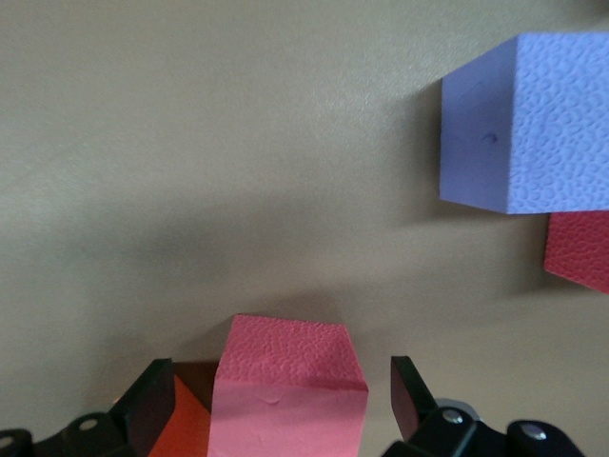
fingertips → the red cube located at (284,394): 2.8 cm
